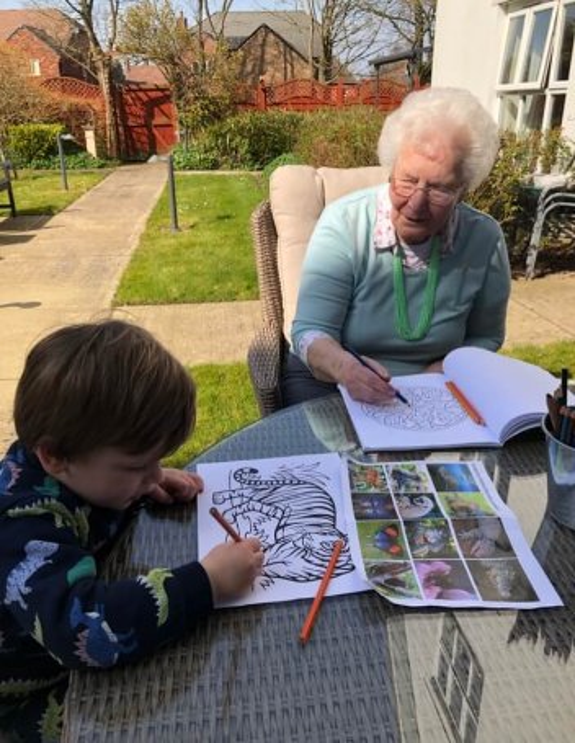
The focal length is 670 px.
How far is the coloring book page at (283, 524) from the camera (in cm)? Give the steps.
Edge pixels: (197, 529), (350, 529)
Actual span across the view ≈ 25.9 cm
Span in pixels = 350 - 197 = 153 px
Depth = focal length · actual span / span in pixels = 670 · 25.9 / 153 = 113.4 cm
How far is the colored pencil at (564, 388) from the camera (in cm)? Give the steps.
Edge pixels: (564, 367), (564, 405)
Actual span across the view ≈ 6.9 cm
Span in pixels = 405 - 367 = 38 px
Depth = focal length · actual span / span in pixels = 670 · 6.9 / 38 = 121.7 cm
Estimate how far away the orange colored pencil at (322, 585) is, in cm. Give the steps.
Edge pixels: (341, 539), (301, 644)
Actual span across the view ≈ 15.6 cm
Span in pixels = √((341 - 301)² + (644 - 539)²) = 112 px
Depth = focal length · actual span / span in pixels = 670 · 15.6 / 112 = 93.3 cm
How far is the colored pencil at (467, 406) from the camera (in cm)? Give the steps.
Edge pixels: (446, 381), (483, 426)
Actual span across the view ≈ 13.3 cm
Span in pixels = √((483 - 446)² + (426 - 381)²) = 58 px
Depth = focal length · actual span / span in pixels = 670 · 13.3 / 58 = 153.6 cm
